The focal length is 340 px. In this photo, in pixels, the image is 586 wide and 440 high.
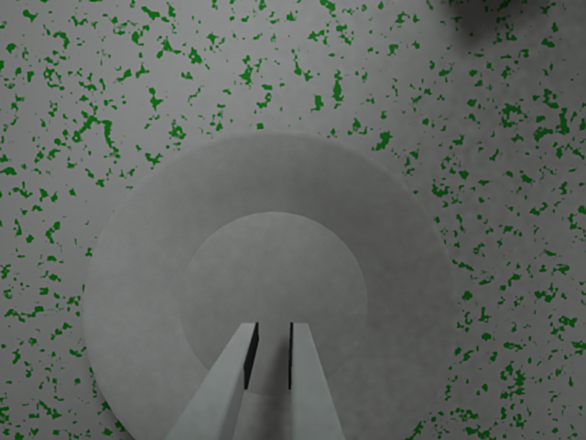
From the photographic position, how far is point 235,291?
0.171 metres

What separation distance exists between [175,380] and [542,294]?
0.193 m

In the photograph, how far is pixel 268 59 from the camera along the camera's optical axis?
0.545 feet

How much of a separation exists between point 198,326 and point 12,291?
9.5 centimetres

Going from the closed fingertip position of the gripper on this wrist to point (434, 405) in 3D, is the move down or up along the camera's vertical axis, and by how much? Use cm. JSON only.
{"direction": "down", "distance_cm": 4.8}

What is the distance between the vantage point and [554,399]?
184 millimetres

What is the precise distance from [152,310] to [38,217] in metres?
0.074

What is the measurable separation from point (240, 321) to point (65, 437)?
0.112 m

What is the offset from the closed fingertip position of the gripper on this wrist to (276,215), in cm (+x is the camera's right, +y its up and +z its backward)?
(0.1, 5.3, -1.2)

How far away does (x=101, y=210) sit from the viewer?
0.170m

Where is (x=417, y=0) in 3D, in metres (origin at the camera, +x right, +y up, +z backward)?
(0.061, 0.106, -0.166)

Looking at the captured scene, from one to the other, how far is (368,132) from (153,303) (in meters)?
0.135

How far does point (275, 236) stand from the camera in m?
0.169

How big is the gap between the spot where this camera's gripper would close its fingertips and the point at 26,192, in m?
0.140

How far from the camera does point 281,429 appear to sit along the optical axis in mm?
170

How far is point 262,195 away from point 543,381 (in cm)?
17.9

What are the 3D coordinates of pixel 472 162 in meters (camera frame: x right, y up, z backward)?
(0.090, 0.029, -0.172)

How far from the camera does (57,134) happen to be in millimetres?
167

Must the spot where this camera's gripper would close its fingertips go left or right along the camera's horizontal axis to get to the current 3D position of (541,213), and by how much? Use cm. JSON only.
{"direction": "right", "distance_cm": 13.6}

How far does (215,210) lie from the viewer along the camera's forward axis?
16.3 centimetres

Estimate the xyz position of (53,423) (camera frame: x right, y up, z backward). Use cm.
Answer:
(-12.5, -10.6, -17.8)

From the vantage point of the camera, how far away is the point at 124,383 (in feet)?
0.516
